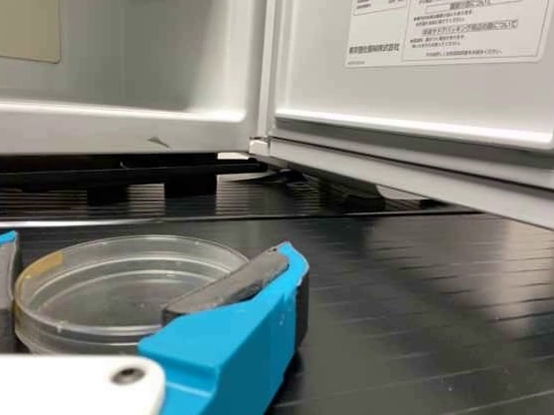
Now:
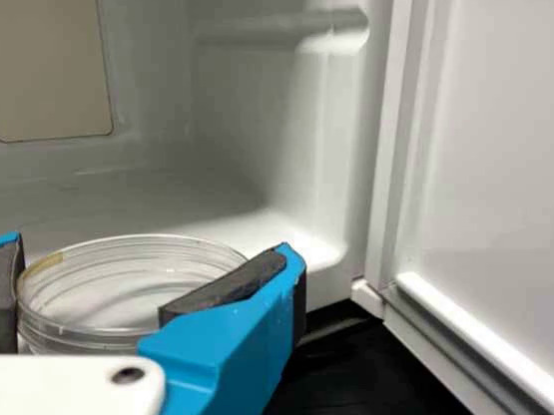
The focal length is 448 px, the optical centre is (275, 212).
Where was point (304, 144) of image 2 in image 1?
[217, 50]
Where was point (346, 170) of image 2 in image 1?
[245, 57]
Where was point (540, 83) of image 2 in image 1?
out of view
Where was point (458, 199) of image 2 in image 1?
[307, 53]
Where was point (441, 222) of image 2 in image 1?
[299, 72]
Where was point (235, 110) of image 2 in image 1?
[163, 43]
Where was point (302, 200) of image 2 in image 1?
[216, 91]
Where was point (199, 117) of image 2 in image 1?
[130, 57]
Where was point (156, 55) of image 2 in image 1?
[98, 4]
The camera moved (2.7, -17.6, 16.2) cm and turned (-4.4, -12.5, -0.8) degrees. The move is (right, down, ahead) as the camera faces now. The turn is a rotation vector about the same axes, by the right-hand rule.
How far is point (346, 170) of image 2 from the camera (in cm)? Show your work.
Same point in image 1: (245, 57)
Lens distortion: small
With the camera's turn undone = (245, 57) rotated by (4.4, 12.5, 0.8) degrees = (346, 16)
Disparity in y = 16 - 170 = -154 px
Pixels from centre = 16 - 212 = -196 px
Depth = (focal length * move down - pixels from centre * move ahead) / disparity = (448 * (-17.6) - (-196) * 16.2) / (-154) = (-7884.8 - (-3175.2)) / (-154) = -4709.6 / (-154) = 30.6 cm
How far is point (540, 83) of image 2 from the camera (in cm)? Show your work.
Same point in image 1: out of view, so can't triangulate
Depth by eye: about 18.9 cm
